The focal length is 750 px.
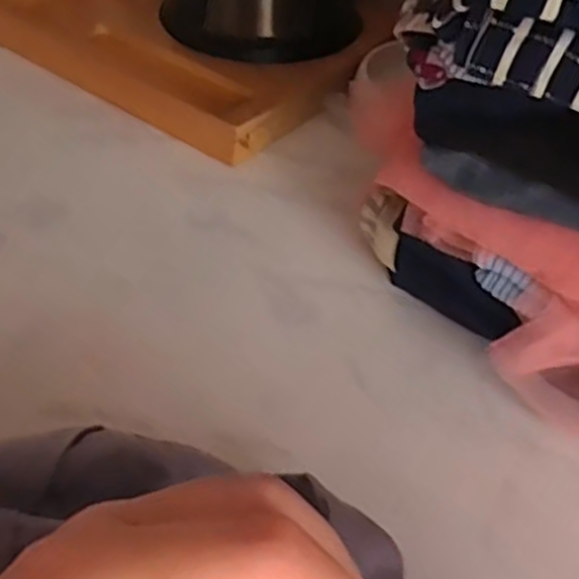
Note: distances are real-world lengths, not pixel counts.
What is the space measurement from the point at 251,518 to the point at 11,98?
0.45 m

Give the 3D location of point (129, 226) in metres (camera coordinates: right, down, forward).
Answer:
(-0.091, -0.036, 0.425)

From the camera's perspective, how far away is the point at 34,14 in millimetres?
642

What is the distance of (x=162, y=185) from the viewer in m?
0.46

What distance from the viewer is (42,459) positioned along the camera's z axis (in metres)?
0.25

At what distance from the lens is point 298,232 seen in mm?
437

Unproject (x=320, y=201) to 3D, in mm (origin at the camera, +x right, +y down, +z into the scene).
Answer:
(19, -55, 464)

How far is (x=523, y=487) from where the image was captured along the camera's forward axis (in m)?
0.33

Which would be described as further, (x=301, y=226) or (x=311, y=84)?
(x=311, y=84)

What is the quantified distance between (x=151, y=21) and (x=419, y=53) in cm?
36.0

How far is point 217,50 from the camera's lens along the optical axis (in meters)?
0.55

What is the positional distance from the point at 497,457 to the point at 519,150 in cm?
13.7

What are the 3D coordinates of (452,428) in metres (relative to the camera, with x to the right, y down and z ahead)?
(0.075, 0.064, 0.356)

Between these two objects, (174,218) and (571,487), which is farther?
(174,218)

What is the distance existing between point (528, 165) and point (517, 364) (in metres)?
0.09

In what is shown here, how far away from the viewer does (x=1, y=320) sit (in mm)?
363

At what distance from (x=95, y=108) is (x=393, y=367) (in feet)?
0.89

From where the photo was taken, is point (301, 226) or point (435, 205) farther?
point (301, 226)

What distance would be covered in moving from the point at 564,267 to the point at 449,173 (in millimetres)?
60

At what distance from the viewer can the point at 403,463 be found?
1.119 feet

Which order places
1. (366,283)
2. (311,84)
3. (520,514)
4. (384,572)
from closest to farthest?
1. (384,572)
2. (520,514)
3. (366,283)
4. (311,84)

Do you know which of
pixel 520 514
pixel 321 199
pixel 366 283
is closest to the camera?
pixel 520 514

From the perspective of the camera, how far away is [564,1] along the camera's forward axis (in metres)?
0.20
